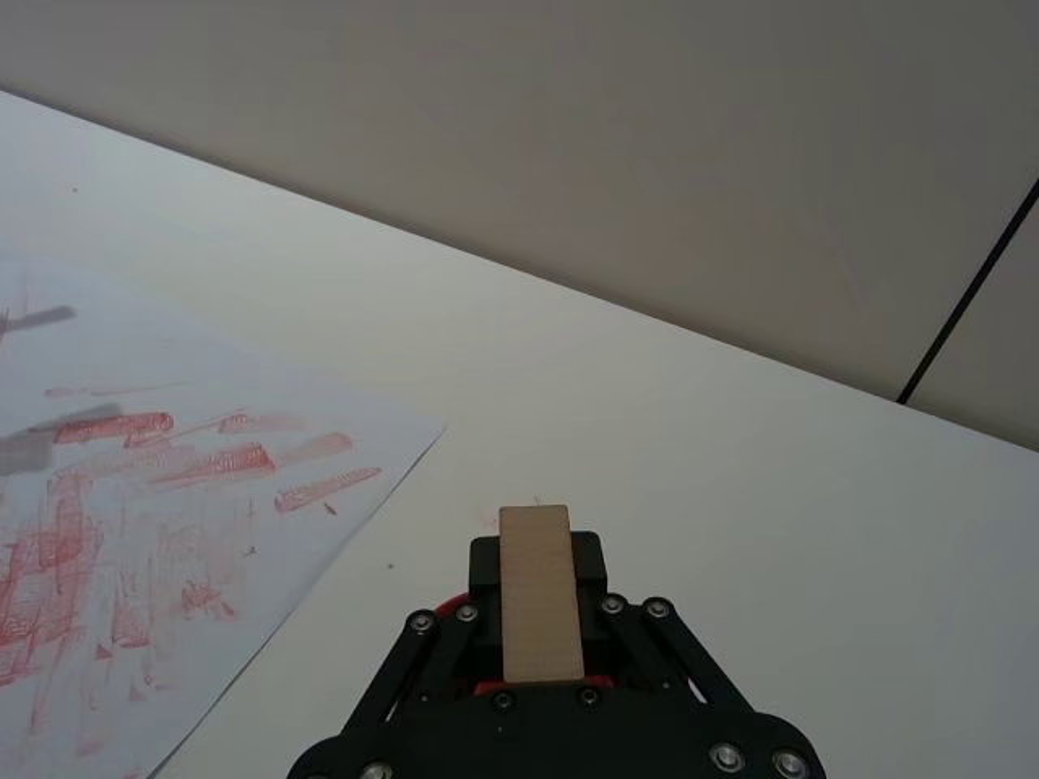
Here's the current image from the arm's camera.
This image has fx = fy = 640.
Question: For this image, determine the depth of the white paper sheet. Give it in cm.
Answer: Roughly 23.5 centimeters.

